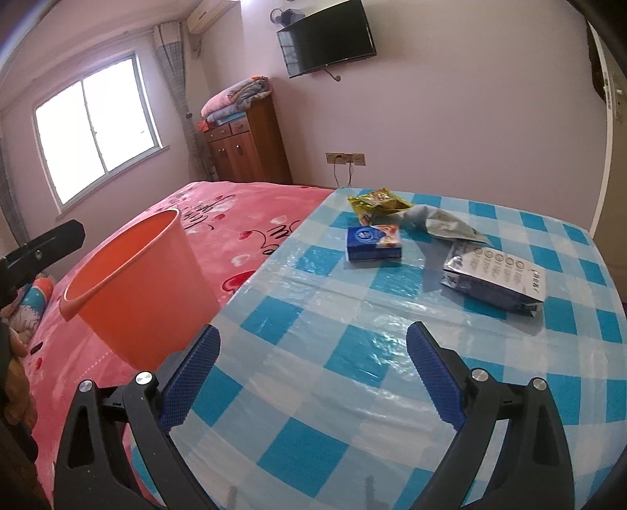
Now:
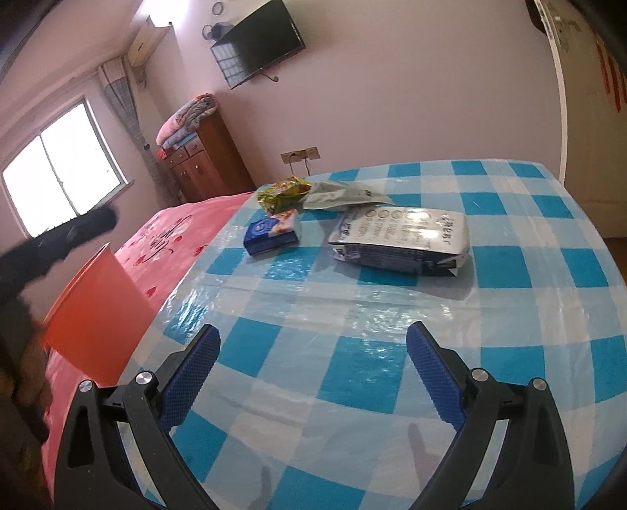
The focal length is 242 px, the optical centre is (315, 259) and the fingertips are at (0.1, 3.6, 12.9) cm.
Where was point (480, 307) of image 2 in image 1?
[546, 344]
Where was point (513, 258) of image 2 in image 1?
[567, 310]
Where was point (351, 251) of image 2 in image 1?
[463, 281]
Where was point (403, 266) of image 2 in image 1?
[502, 302]
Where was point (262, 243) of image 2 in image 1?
[367, 252]
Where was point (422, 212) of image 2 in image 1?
[517, 260]
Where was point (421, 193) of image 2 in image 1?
[500, 237]
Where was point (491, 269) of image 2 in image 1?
[553, 315]
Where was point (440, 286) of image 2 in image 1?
[522, 323]
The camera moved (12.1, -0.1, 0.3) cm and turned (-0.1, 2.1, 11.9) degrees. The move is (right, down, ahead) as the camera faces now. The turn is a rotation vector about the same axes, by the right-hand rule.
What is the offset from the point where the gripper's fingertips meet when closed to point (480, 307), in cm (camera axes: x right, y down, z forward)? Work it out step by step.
Same point in image 1: (546, 344)
Lens distortion: too large to triangulate
Depth ≈ 16.0 cm
Right of the camera ≈ 13.3 cm
Down from the camera ≈ 3.9 cm
From the fingertips = (right, down, depth) - fingertips = (13.3, 3.9, 16.0) - (0.1, 3.6, 12.9) = (13.2, 0.3, 3.1) cm
Is that point where the fingertips would close? no
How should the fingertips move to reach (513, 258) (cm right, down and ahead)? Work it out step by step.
Same point in image 1: (567, 310)
Lens distortion: too large to triangulate
Depth ≈ 17.7 cm
Right of the camera ≈ 19.3 cm
Down from the camera ≈ -0.1 cm
From the fingertips = (right, down, depth) - fingertips = (19.3, -0.1, 17.7) - (0.1, 3.6, 12.9) = (19.2, -3.7, 4.8) cm
Is that point where the fingertips would close? no
